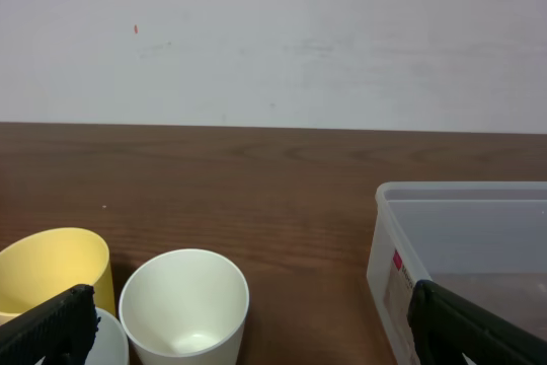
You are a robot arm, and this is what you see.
To move the yellow cup off the picture by the shortest route, should it be slid left or right?
(1) left
(2) right
Answer: (1)
Suppose a toy car drives from the yellow cup straight to the photo's left side. Does it have to cross the middle of the photo?
(1) yes
(2) no
Answer: (2)
